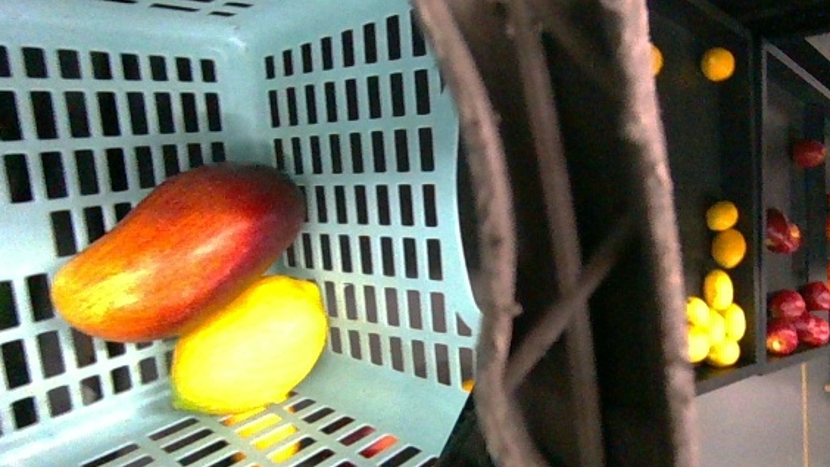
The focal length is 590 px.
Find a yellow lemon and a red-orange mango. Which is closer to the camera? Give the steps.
Yellow lemon: pixel (250, 343), depth ~ 29.2 cm
Red-orange mango: pixel (178, 249), depth ~ 25.1 cm
Compare the depths: 25.1 < 29.2
Answer: red-orange mango
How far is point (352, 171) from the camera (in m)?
0.300
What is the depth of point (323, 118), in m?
0.305
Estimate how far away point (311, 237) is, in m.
0.328
